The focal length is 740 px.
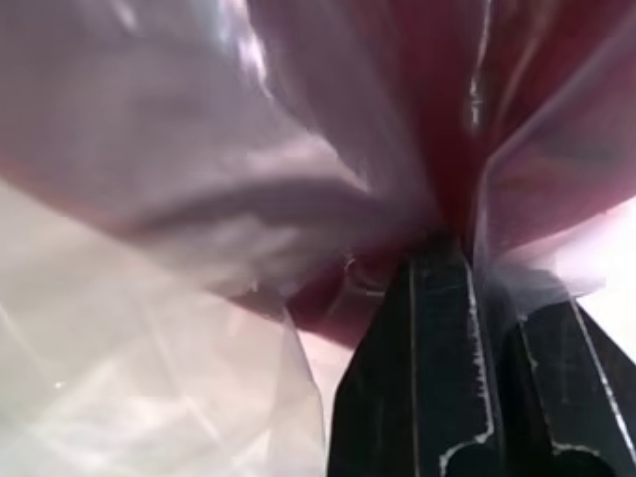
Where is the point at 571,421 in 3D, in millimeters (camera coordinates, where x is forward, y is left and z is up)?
(64, -23, -17)

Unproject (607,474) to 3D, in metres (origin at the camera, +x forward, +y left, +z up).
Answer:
(0.062, -0.025, -0.021)

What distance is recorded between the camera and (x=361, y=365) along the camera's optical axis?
7.5cm

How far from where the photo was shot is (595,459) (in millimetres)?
62

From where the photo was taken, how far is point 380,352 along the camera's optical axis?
75mm

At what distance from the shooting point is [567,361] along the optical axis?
7.0 centimetres

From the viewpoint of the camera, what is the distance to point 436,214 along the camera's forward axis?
10.1 centimetres

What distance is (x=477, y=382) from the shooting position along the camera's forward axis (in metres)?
0.07

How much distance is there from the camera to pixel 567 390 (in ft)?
0.22

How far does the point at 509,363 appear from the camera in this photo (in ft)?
0.24

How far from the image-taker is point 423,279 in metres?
0.08
